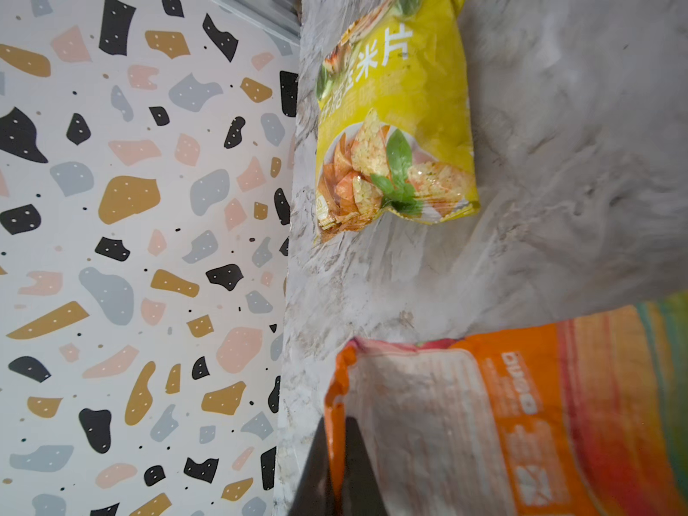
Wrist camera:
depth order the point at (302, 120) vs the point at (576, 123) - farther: The point at (302, 120).
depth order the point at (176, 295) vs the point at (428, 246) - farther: The point at (176, 295).
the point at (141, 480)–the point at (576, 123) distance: 49.2 cm.
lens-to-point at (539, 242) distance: 13.0 cm.
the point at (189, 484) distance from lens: 35.6 cm.
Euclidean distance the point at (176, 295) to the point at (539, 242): 37.3 cm.
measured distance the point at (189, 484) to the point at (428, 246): 41.2 cm.
